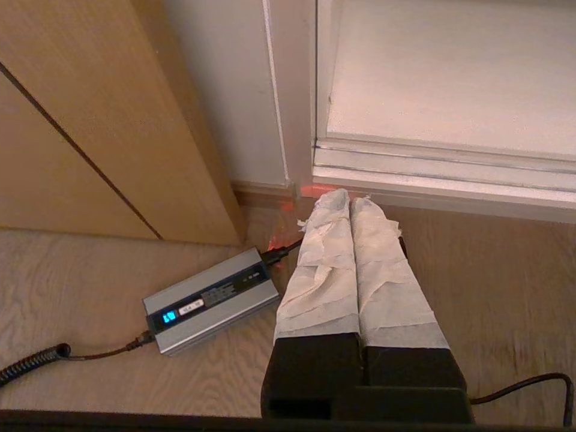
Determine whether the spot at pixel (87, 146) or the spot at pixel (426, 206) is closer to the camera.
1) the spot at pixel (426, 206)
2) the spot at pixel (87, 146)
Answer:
2)
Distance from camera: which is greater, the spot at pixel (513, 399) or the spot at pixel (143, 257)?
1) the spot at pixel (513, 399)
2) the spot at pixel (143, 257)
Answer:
2)
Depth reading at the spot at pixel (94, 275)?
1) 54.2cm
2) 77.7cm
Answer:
2)
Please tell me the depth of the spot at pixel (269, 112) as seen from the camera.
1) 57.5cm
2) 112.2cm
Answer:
1)
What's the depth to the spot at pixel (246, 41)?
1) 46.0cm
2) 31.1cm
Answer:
1)
